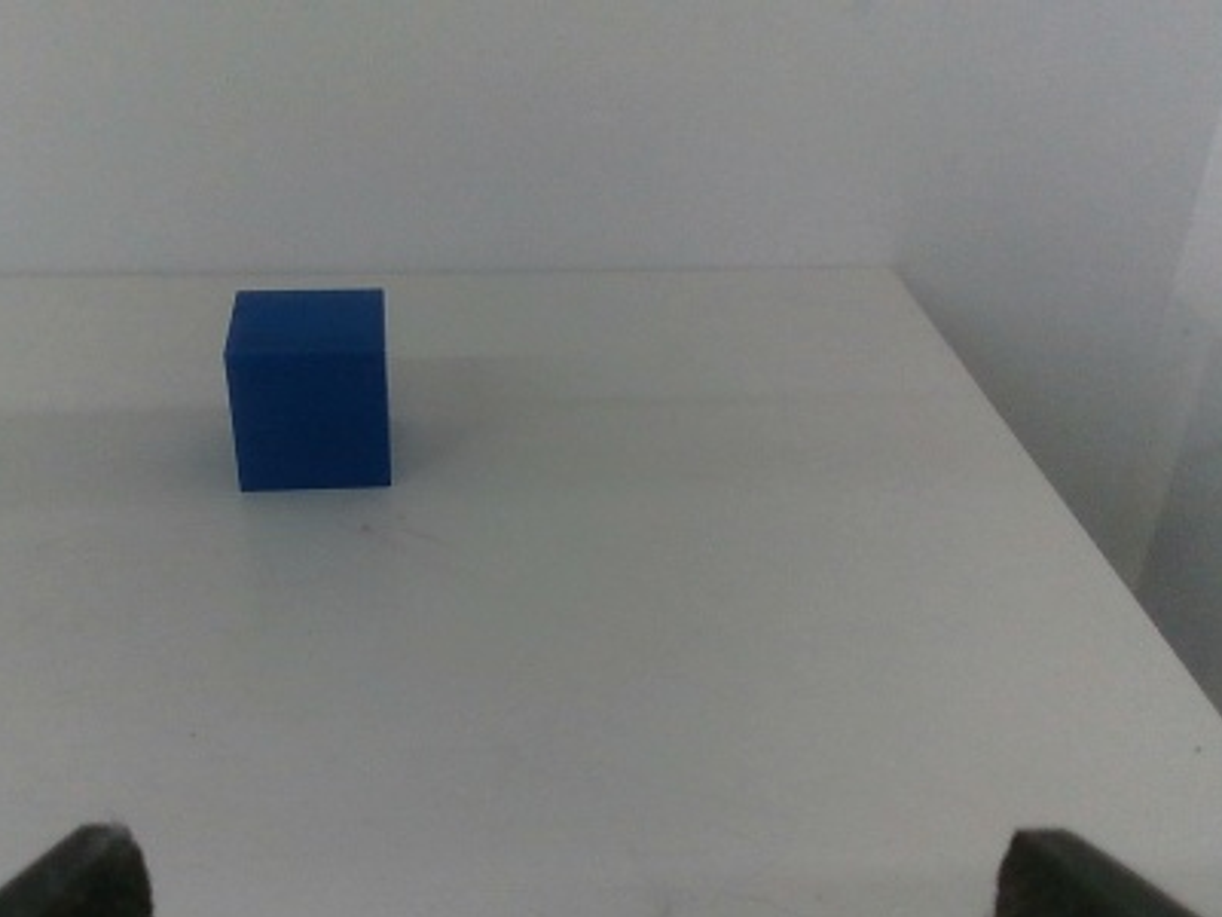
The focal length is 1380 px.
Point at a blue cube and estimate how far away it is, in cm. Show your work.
Pixel: (303, 389)
Opposite edges: (304, 293), (310, 488)
Size in pixels = sqrt((310 - 304)^2 + (488 - 293)^2) = 195 px
Real size: about 6.7 cm
Depth = focal length * real size / size in pixels = 1380 * 6.7 / 195 = 47.4 cm
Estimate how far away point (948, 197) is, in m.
0.646
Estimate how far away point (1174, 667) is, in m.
0.389
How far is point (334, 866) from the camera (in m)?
0.325
